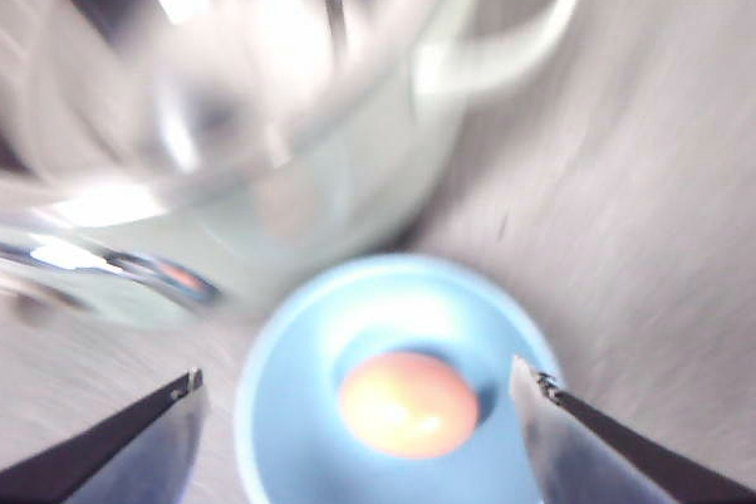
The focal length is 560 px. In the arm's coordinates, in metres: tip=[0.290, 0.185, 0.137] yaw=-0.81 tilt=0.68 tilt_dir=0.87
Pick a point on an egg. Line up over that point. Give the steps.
Egg: pixel (406, 402)
Going straight down, the gripper lands at: (381, 412)
Error right in the picture ≈ 0.010 m
Error up in the picture ≈ 0.003 m
Picture right, in the arm's axes = (cos(yaw), sin(yaw)) = (cos(-0.81), sin(-0.81)) = (0.689, -0.724)
Picture up, in the arm's axes = (-sin(yaw), cos(yaw)) = (0.724, 0.689)
Move = error right × picture right + error up × picture up = 0.010 × (0.689, -0.724) + 0.003 × (0.724, 0.689) = (0.009, -0.005) m
Goal = tip + move = (0.290, 0.185) + (0.009, -0.005) = (0.299, 0.180) m
Length of the move = √(0.009² + (-0.005)²) = 0.010 m
Lined up before moving (within 0.02 m)? 0.010 < 0.02, so yes
